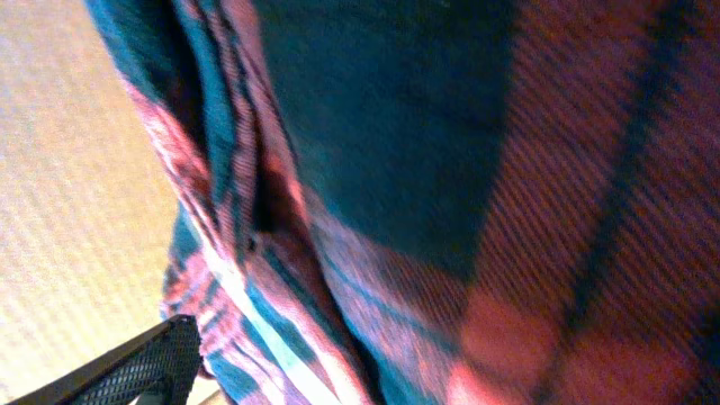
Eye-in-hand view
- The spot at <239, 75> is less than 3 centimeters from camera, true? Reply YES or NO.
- NO
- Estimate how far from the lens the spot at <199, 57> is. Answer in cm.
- About 8.6 centimeters
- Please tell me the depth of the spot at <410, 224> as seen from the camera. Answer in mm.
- About 60 millimeters
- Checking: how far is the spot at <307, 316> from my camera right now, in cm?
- About 8.7 centimeters
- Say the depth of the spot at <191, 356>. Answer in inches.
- About 3.6 inches
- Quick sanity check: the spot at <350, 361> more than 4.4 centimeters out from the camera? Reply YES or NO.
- YES
